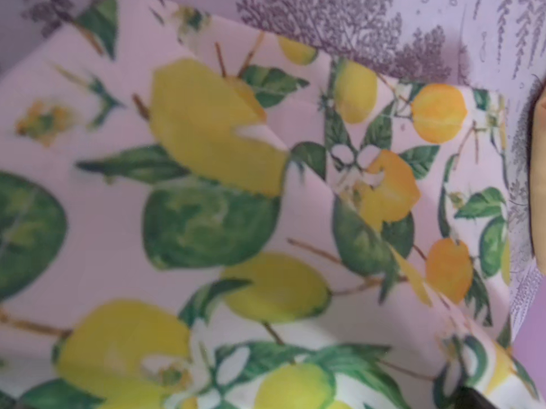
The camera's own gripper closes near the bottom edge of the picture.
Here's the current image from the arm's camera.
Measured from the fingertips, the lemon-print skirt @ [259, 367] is 1 in away.
